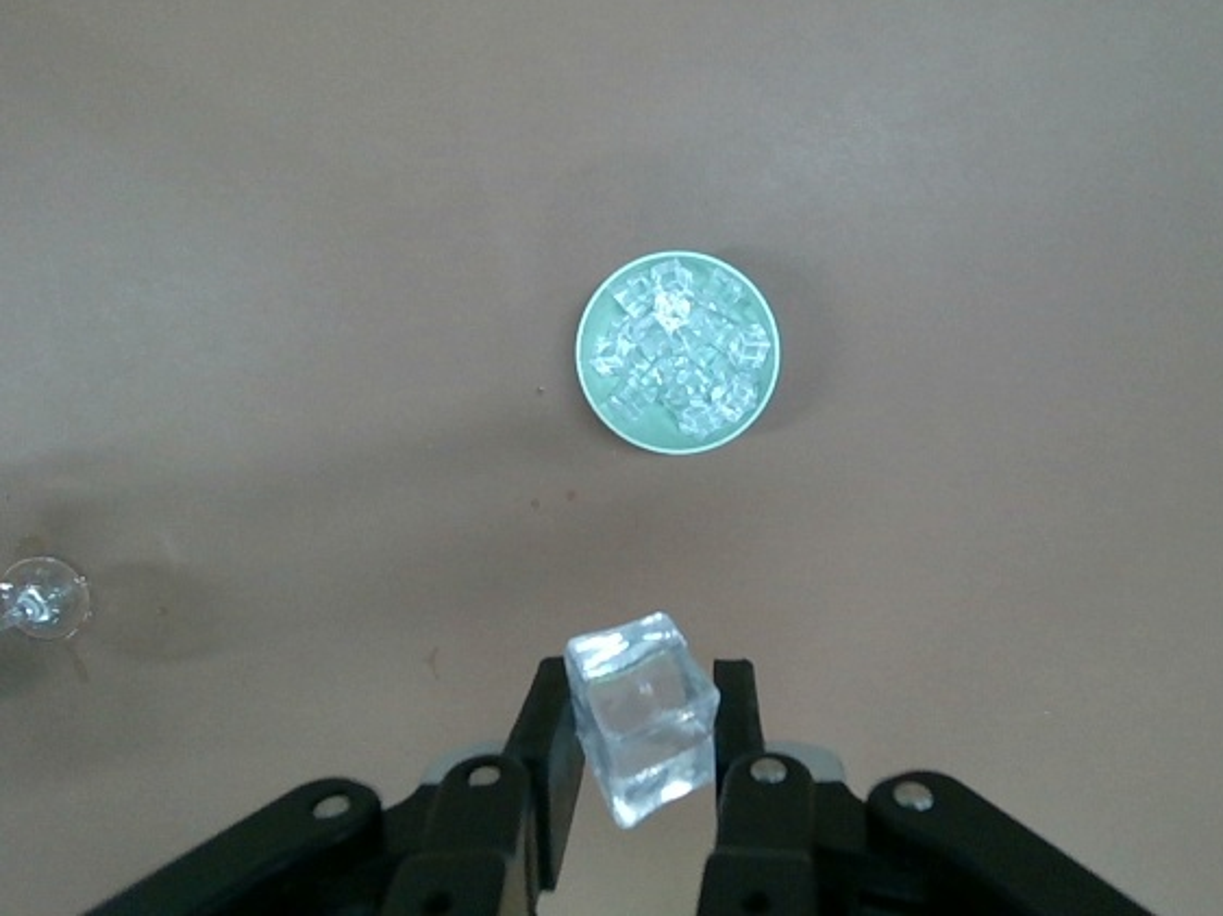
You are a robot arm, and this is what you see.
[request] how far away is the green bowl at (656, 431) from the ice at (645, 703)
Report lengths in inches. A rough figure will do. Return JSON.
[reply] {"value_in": 17}
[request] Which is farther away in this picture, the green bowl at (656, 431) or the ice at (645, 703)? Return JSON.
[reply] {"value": "green bowl"}
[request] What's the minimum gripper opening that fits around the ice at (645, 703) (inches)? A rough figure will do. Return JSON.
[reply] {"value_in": 1}
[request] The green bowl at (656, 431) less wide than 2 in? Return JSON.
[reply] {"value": false}
